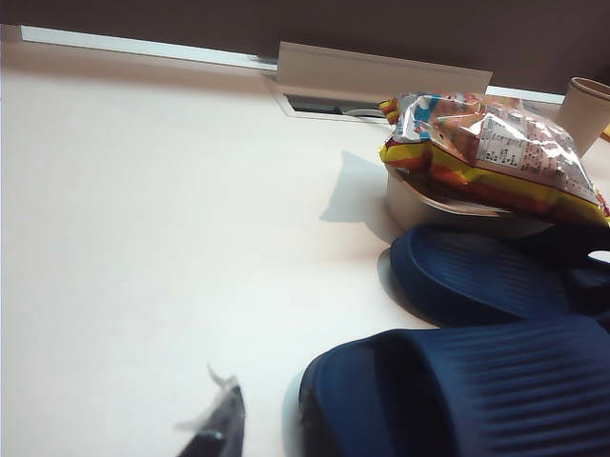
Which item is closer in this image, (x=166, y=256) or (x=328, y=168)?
(x=166, y=256)

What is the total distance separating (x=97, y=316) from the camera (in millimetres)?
240

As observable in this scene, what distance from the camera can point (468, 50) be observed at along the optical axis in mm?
710

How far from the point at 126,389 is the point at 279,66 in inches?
19.12

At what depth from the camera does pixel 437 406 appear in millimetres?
192

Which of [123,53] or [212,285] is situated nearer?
[212,285]

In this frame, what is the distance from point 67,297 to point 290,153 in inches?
10.23

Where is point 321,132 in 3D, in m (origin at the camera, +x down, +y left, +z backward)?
(-0.114, -0.010, -0.508)

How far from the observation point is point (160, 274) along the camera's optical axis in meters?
0.274

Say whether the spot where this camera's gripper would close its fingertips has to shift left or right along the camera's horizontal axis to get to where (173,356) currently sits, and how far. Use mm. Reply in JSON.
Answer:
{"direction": "left", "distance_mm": 65}

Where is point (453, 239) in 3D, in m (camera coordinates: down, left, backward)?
(0.008, -0.107, -0.332)

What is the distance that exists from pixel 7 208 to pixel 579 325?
13.68 inches

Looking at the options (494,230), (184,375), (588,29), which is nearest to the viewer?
(184,375)

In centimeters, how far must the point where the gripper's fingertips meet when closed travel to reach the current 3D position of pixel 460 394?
12.1

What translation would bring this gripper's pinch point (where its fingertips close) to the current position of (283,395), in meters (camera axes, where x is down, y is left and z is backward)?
(0.049, 0.006, -0.132)

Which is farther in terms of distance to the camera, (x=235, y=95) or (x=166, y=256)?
(x=235, y=95)

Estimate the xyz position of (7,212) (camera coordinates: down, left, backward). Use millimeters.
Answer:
(-11, 203, -288)

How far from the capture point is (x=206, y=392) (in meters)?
0.218

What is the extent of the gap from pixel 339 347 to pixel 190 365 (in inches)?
3.13

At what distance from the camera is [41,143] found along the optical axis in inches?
14.17

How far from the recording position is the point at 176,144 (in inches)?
16.07

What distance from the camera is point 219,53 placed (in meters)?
0.602

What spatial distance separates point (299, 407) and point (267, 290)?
0.083m

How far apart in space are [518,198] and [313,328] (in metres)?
0.184

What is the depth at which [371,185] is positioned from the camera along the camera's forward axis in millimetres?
433

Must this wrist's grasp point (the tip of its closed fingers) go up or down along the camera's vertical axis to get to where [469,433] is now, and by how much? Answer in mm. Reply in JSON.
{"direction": "down", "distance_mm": 44}

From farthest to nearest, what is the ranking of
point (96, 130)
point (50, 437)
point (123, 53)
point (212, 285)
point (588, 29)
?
point (588, 29)
point (123, 53)
point (96, 130)
point (212, 285)
point (50, 437)
